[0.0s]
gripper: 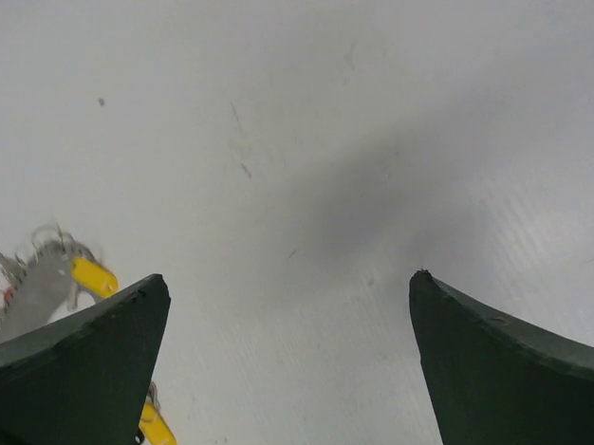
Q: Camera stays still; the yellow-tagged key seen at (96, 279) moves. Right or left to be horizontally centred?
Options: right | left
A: right
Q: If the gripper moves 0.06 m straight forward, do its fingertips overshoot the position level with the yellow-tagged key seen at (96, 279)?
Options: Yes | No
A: No
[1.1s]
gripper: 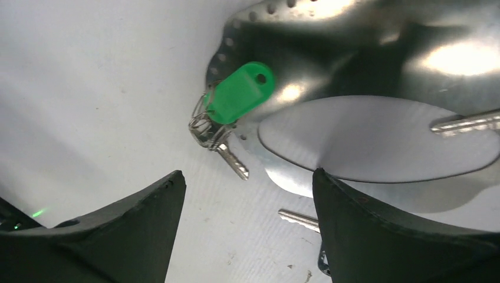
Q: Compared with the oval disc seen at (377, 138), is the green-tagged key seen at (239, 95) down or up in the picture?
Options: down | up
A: up
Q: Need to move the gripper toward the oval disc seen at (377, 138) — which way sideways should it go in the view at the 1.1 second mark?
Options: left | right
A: right
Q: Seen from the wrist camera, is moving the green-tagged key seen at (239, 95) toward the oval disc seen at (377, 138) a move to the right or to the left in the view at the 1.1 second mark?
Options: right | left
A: right
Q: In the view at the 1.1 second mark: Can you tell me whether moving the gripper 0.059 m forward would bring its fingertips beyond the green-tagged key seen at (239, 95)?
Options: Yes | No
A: Yes
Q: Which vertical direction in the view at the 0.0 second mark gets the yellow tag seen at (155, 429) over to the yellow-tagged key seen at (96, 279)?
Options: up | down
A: up
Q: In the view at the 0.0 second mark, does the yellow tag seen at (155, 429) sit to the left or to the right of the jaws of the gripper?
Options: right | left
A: left
